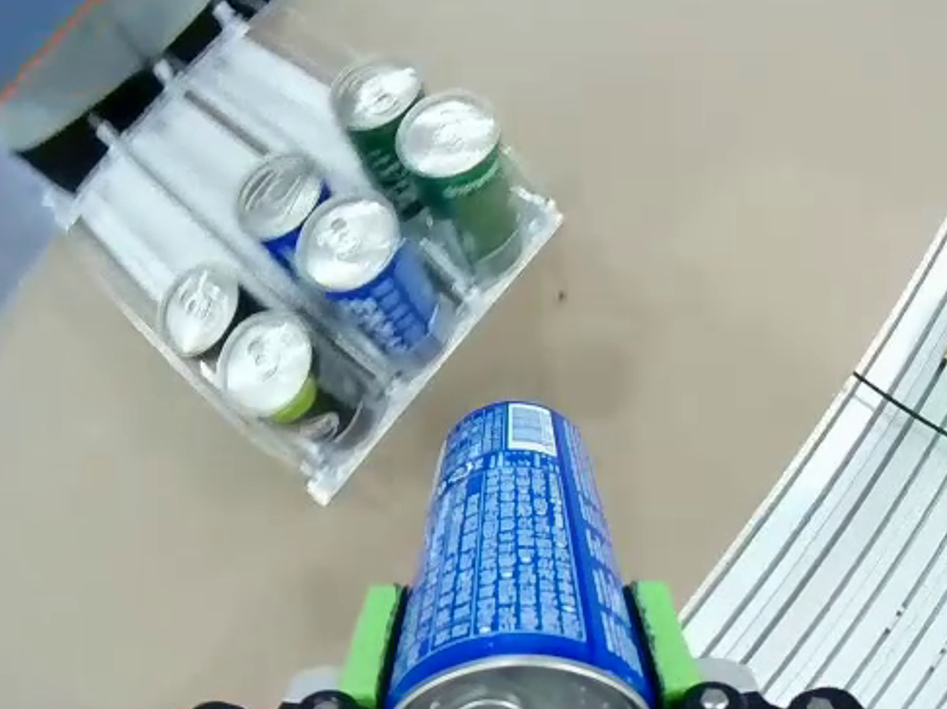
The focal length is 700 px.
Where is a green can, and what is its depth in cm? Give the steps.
Pixel: (451, 131)
Edges: (427, 206), (505, 161)
Size in the image = sqrt((505 - 427)^2 + (206 - 161)^2) = 90 px
Physical size: about 4.8 cm
Distance = focal length * physical size / size in the image = 700 * 4.8 / 90 = 37.3 cm
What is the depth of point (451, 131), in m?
0.341
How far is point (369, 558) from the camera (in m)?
0.438
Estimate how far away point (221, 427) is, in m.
0.469
